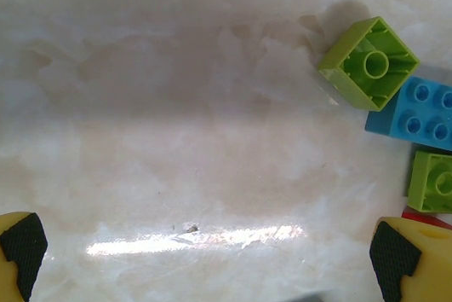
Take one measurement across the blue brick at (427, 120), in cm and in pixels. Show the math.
Real size ≈ 3.1 cm
Edges: (422, 144), (437, 83)
Apparent size = √((437 − 422)² + (144 − 83)²) = 63 px
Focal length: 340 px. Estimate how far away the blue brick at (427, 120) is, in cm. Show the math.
Depth = focal length × real size ÷ apparent size = 340 × 3.1 ÷ 63 = 16.7 cm
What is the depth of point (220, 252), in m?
0.173
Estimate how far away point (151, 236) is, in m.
0.166
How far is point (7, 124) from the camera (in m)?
0.150
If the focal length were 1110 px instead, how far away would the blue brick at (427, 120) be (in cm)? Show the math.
Depth = focal length × real size ÷ apparent size = 1110 × 3.1 ÷ 63 = 54.6 cm
